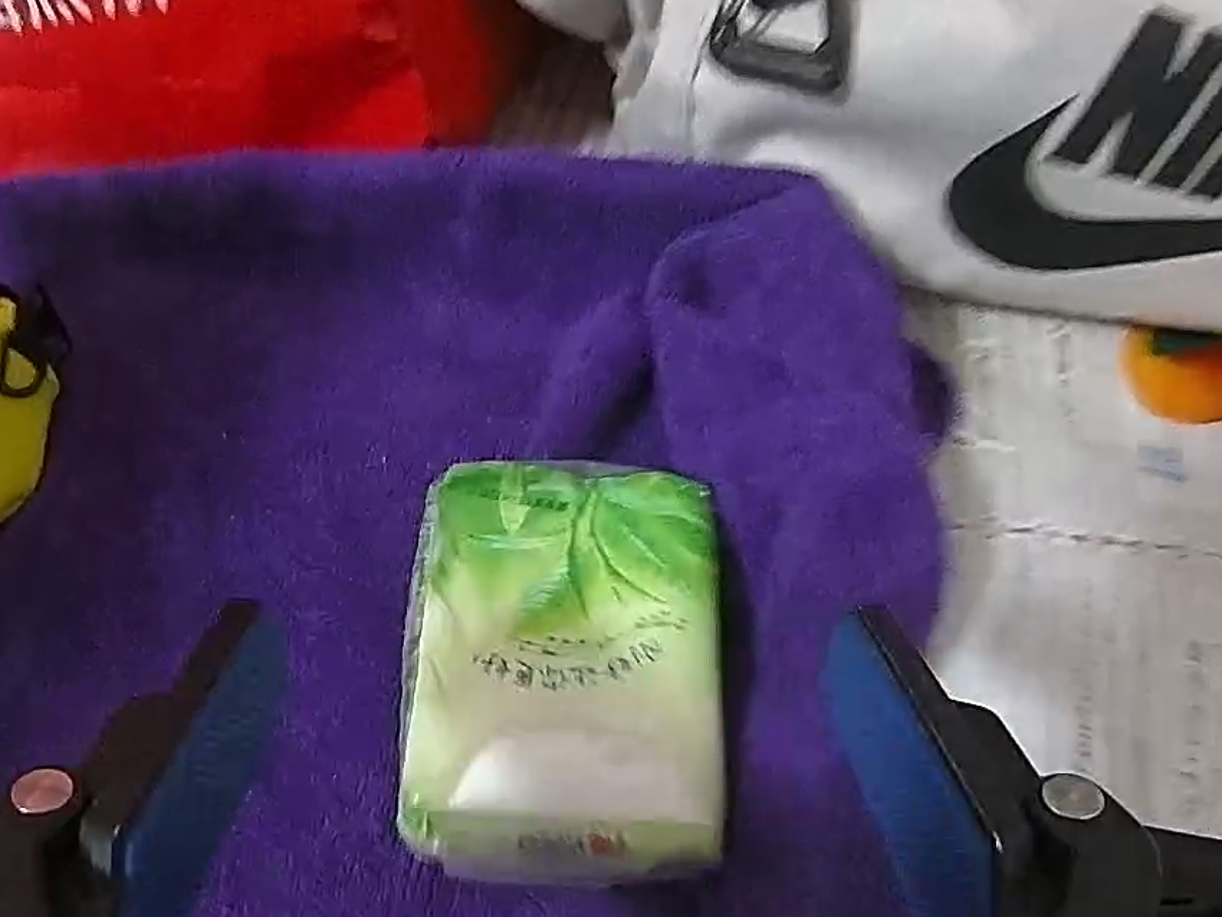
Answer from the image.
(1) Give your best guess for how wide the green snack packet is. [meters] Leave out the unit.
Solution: 0.055
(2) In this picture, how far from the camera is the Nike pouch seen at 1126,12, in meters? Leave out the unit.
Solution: 0.147
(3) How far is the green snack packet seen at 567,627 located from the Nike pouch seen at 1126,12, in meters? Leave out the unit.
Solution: 0.169
